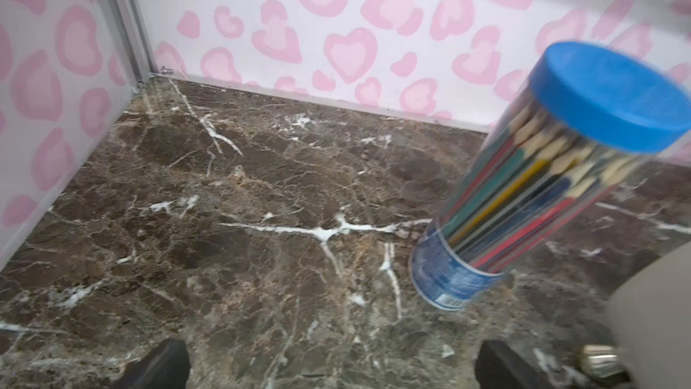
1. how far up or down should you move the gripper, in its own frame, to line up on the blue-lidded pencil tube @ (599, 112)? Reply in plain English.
The up/down move of the end effector in its own frame that lines it up with the blue-lidded pencil tube @ (599, 112) is 5 centimeters up.
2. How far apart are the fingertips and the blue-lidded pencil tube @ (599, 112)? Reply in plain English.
Right now, the blue-lidded pencil tube @ (599, 112) is 15 centimeters from the gripper tips.
